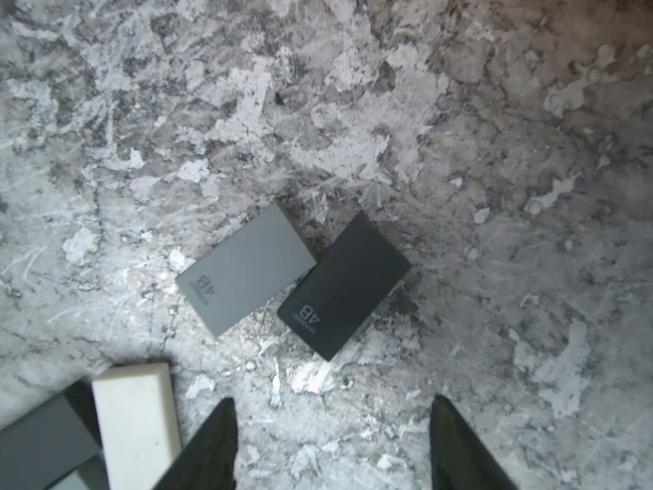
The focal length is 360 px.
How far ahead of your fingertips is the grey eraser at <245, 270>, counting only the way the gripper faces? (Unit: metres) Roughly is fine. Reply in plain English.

In the gripper's forward direction, the gap from the tips to the grey eraser at <245, 270> measures 0.04 metres.

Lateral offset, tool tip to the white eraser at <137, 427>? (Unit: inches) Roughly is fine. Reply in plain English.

I need to move sideways to line up with the white eraser at <137, 427>, and the move is 3 inches to the left.

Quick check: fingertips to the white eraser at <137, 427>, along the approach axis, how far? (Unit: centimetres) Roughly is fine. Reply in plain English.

To be level with the white eraser at <137, 427>, the gripper must still advance 2 centimetres.

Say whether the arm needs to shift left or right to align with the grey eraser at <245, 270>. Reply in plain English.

Compared with the jaws, the grey eraser at <245, 270> is off to the left.

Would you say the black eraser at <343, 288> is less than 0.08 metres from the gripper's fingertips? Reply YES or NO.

YES.

